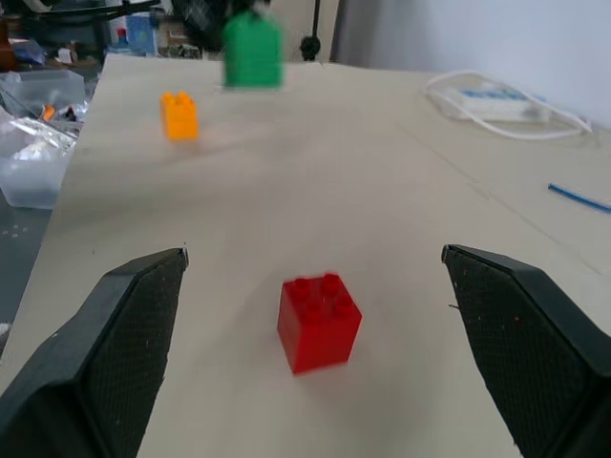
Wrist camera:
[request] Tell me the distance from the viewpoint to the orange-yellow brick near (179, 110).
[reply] Approximately 39.7cm.
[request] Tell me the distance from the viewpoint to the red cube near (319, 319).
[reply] Approximately 18.4cm.
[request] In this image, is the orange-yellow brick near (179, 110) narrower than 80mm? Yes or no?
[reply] yes
